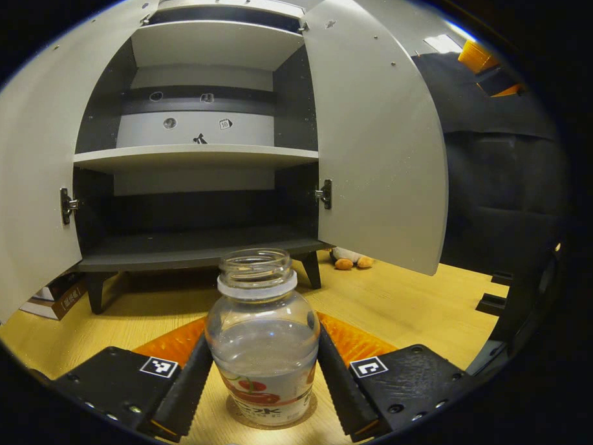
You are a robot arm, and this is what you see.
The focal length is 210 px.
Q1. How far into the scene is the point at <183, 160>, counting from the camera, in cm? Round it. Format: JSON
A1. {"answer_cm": 32}

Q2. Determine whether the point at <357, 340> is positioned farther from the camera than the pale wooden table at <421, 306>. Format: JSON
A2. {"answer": false}

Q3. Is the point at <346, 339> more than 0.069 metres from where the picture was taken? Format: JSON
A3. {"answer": true}

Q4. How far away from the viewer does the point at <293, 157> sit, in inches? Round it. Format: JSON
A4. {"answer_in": 15}

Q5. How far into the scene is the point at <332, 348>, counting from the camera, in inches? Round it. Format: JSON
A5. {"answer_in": 4}

